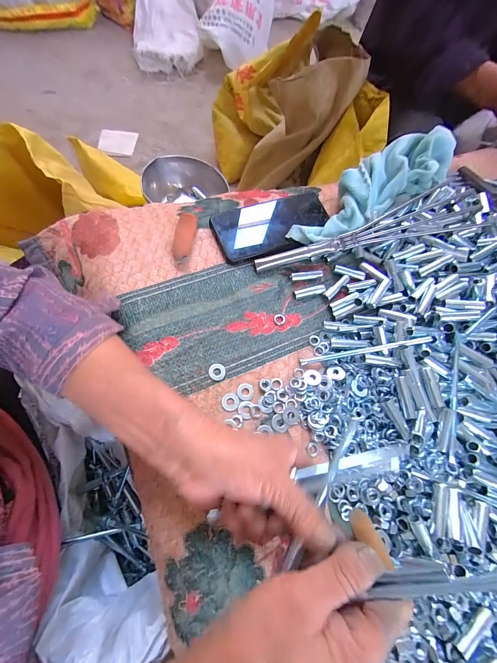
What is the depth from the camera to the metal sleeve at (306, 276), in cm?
36.5
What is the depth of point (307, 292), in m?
0.35
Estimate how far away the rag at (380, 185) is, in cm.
38.3
